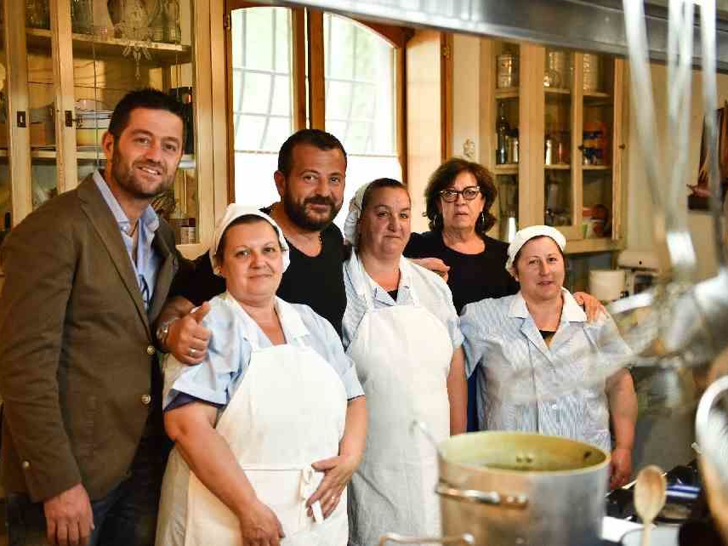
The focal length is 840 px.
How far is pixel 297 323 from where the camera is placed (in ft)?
6.37

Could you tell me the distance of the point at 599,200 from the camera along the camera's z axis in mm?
4475

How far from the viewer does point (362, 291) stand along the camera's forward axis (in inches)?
89.7

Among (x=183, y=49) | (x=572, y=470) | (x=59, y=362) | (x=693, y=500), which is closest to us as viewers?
(x=572, y=470)

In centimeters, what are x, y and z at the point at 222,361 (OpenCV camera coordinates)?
(-31, 19, 180)

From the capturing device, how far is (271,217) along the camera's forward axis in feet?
7.35

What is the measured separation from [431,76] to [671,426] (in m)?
1.89

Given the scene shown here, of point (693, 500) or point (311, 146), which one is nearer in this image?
point (693, 500)

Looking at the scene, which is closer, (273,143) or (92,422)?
(92,422)

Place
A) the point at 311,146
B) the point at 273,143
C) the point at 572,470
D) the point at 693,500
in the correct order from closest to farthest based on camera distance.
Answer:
the point at 572,470
the point at 693,500
the point at 311,146
the point at 273,143

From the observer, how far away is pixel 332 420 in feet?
6.26

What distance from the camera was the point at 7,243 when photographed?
1.79m

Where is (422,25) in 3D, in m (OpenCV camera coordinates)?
(0.07, -0.30, 1.02)

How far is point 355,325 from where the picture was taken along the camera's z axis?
7.38ft

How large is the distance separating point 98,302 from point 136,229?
0.81 ft

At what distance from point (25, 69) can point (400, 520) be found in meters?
1.70

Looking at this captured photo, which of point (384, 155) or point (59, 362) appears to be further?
point (384, 155)

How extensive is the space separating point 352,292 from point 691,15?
1535 millimetres

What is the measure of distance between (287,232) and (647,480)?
1308mm

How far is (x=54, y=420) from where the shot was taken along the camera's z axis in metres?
1.75

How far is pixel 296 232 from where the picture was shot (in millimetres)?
2205

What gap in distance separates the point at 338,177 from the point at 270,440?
2.52 ft

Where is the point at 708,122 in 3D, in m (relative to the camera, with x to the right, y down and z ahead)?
(0.29, -0.13, 0.71)
